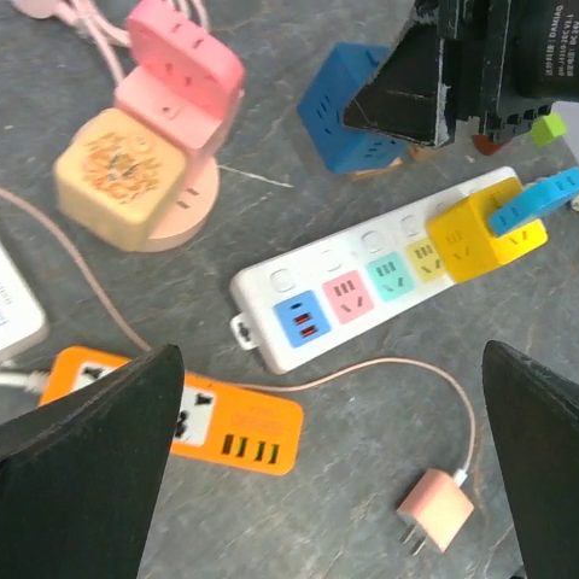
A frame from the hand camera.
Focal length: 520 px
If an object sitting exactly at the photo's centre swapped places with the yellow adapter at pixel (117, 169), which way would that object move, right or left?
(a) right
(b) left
(b) left
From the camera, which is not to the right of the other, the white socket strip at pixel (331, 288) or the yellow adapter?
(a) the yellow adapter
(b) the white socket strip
(a) the yellow adapter
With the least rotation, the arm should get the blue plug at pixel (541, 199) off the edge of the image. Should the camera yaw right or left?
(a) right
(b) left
(b) left
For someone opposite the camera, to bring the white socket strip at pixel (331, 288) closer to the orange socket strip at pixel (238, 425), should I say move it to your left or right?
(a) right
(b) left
(a) right
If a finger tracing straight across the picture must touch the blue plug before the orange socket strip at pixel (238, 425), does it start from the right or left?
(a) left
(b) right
(b) right
